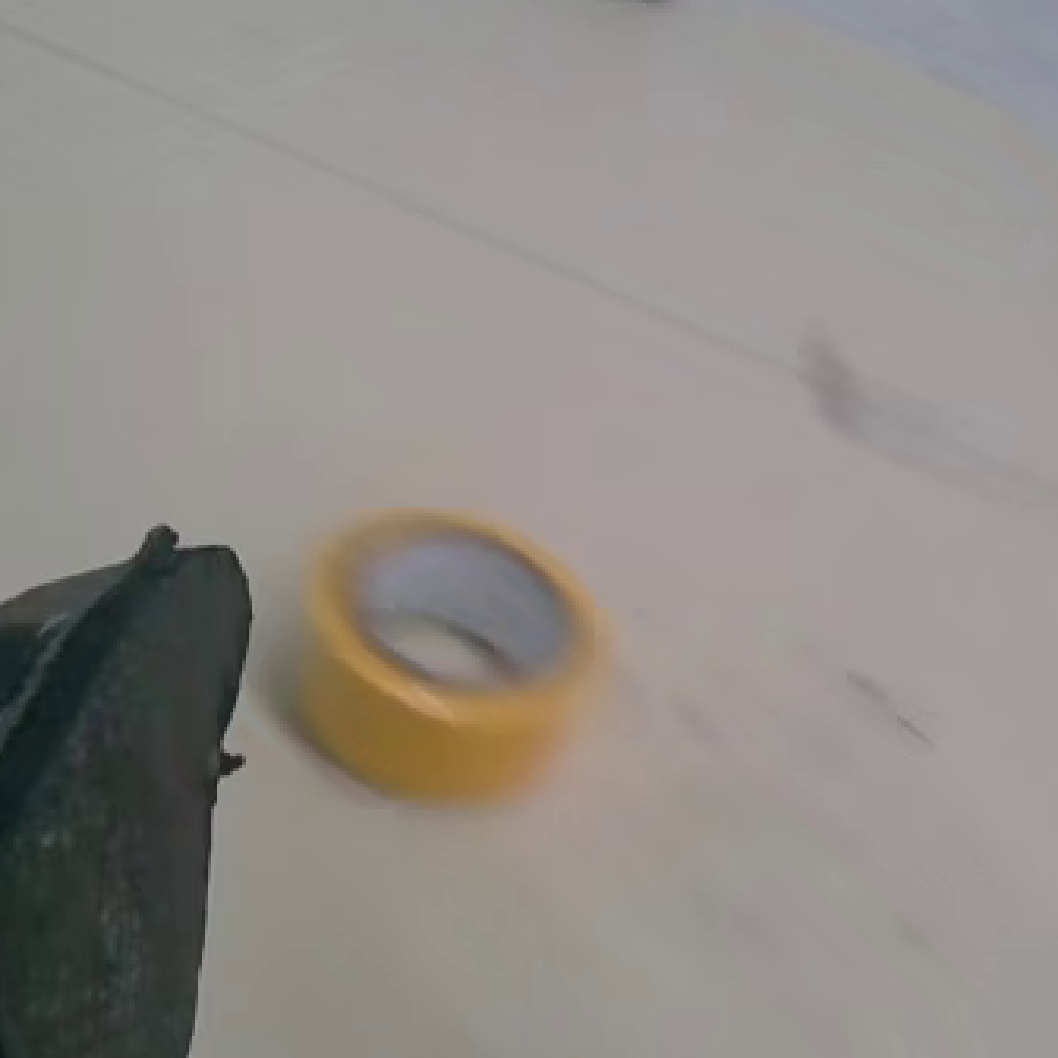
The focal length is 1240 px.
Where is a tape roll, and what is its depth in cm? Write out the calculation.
Position in the image: (410, 587)
Edges: (305, 645), (597, 666)
Size in pixels = sqrt((597 - 305)**2 + (666 - 645)**2) = 293 px
Actual size ~ 4.9 cm
Depth = focal length * actual size / size in pixels = 1240 * 4.9 / 293 = 20.7 cm
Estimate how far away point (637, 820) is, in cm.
21.4
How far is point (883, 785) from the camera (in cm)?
24.1
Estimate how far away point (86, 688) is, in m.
0.067
